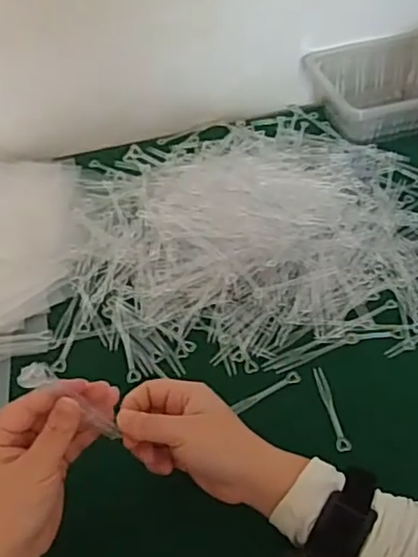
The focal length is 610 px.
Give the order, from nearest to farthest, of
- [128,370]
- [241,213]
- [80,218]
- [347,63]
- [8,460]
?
1. [8,460]
2. [128,370]
3. [241,213]
4. [80,218]
5. [347,63]

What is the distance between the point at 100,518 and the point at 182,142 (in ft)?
1.472

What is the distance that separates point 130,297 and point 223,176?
15.0cm

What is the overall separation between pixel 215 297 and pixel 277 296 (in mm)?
59

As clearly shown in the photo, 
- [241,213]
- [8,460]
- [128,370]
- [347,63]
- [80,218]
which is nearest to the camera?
[8,460]

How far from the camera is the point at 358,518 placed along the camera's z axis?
0.377 m

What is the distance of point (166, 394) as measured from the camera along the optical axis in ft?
1.479

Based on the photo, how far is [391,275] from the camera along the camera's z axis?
60.5cm

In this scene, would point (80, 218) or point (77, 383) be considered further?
point (80, 218)

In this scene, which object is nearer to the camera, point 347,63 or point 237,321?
point 237,321

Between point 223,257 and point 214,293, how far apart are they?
0.114 ft

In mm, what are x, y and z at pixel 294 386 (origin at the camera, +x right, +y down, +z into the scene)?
(74, 96, 529)

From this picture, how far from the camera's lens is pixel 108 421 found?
1.403ft

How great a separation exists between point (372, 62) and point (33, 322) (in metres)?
0.518

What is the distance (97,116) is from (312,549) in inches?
22.51

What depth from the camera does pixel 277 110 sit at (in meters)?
0.807

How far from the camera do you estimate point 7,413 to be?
0.407 m

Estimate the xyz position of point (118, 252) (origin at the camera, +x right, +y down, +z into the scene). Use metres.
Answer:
(-0.086, -0.020, 0.635)

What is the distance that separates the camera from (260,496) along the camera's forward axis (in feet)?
1.339

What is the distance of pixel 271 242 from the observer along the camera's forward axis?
1.958 ft

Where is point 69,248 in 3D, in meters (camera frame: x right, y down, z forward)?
(-0.133, -0.024, 0.643)

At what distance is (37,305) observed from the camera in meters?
0.602

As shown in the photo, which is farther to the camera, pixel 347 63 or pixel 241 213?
pixel 347 63
